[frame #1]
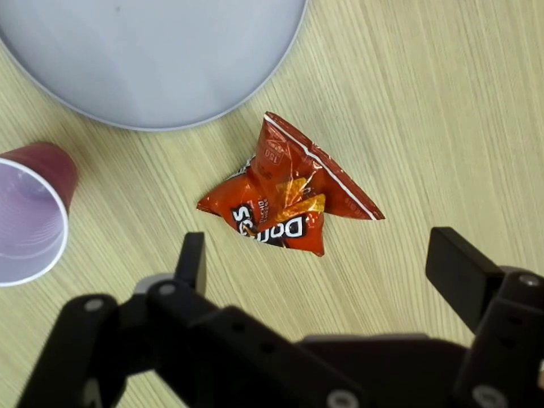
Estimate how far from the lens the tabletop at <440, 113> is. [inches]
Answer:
approx. 16.9 inches
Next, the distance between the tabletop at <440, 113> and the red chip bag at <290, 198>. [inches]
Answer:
approx. 8.1 inches
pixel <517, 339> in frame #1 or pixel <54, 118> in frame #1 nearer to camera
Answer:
pixel <517, 339> in frame #1
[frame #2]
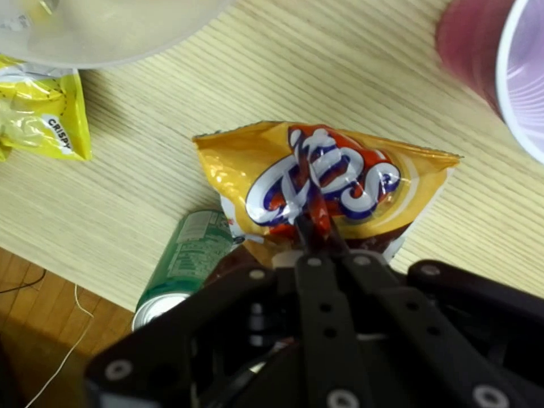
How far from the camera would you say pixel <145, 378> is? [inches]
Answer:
approx. 3.3 inches
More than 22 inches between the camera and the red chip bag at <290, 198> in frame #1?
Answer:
no
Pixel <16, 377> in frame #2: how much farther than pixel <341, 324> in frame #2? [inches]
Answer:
approx. 47.6 inches
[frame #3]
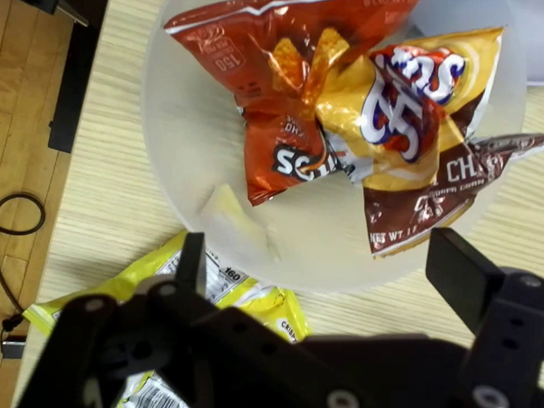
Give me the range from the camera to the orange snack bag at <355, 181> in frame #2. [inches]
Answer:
approx. 6.0 inches
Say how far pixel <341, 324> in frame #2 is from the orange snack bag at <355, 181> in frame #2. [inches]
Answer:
approx. 2.8 inches
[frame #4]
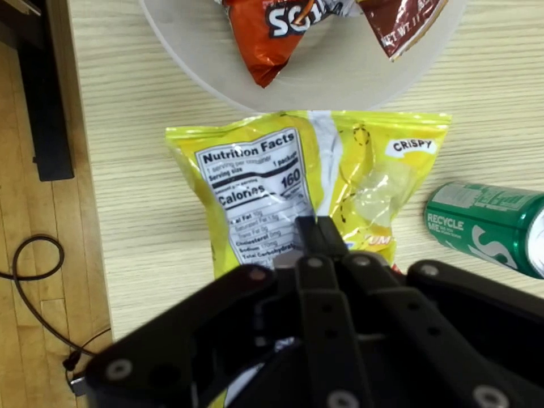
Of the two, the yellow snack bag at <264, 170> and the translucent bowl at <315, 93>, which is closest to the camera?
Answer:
the yellow snack bag
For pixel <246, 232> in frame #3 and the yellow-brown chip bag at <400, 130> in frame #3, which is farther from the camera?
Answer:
pixel <246, 232> in frame #3
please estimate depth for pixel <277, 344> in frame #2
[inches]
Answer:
approx. 5.0 inches
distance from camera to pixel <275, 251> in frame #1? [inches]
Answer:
approx. 17.4 inches
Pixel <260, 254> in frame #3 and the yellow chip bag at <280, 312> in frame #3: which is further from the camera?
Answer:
the yellow chip bag at <280, 312> in frame #3
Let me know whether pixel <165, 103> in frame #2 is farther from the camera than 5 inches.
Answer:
yes
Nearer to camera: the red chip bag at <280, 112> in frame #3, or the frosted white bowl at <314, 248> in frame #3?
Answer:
the red chip bag
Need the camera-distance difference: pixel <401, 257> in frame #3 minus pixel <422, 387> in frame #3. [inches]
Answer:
approx. 6.7 inches
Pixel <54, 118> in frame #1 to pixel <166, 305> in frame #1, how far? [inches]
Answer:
approx. 12.1 inches
